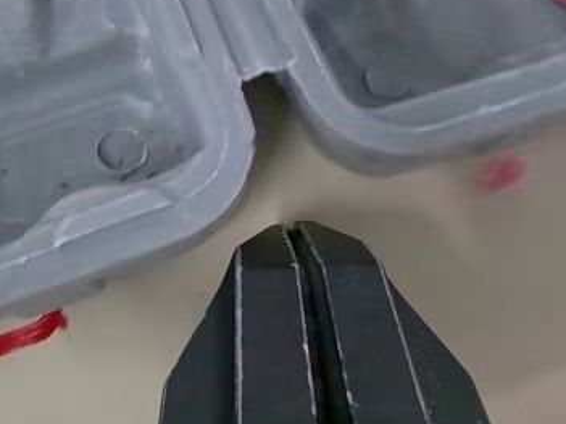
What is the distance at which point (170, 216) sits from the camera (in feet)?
0.266

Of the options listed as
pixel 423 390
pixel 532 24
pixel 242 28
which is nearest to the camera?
pixel 423 390

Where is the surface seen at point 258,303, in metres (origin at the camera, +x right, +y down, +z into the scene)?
(-0.003, 0.011, 0.076)

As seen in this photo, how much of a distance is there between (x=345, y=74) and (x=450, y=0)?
0.026 m

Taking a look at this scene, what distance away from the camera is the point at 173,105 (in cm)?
10.0

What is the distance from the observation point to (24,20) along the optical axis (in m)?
0.093

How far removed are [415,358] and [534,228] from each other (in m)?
0.057

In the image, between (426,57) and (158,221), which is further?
(426,57)

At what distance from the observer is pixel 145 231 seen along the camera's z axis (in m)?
0.080

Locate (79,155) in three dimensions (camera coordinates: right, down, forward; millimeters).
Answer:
(-34, -10, 103)

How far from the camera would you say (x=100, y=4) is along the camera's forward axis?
100 mm

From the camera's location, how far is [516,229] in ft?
0.372

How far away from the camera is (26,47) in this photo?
0.094 meters

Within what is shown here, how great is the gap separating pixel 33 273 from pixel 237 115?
35 millimetres

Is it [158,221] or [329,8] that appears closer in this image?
[158,221]

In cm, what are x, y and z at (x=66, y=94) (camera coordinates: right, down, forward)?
(-3.7, -2.0, 10.3)

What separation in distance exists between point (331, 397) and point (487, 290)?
2.16 inches

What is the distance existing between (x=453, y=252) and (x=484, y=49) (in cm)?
3.8

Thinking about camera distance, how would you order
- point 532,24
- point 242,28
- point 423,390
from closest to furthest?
point 423,390 < point 242,28 < point 532,24

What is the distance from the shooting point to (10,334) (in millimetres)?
98

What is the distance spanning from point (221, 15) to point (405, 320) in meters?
0.052

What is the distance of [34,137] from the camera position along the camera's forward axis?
0.103 metres

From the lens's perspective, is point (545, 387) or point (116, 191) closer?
point (116, 191)
